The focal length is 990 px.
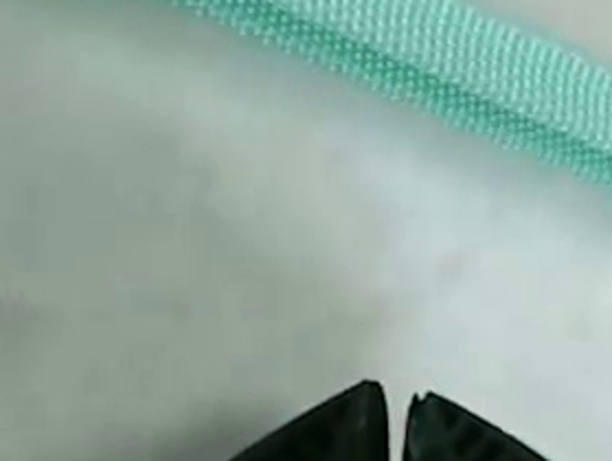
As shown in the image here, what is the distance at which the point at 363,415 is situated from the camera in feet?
0.411

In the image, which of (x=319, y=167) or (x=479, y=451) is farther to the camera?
(x=319, y=167)

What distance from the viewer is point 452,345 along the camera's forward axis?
0.510ft

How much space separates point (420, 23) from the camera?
15.2 centimetres

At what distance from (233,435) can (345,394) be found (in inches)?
1.15

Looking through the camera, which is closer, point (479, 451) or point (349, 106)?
point (479, 451)

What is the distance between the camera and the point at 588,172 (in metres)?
0.157

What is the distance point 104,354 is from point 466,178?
0.061 meters

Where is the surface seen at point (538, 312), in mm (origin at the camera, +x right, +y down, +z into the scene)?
(37, 13, 155)

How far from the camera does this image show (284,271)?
0.155 m

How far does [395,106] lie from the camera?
155 mm

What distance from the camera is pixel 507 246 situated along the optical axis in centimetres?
15.5

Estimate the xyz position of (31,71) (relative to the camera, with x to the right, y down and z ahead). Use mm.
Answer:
(-40, -23, 155)

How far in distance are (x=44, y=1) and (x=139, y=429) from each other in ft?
0.213

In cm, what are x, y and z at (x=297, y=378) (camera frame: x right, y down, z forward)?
(-0.1, 2.3, 15.4)

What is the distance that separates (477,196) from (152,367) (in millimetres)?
56

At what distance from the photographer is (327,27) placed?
152 mm

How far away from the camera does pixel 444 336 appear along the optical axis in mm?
155
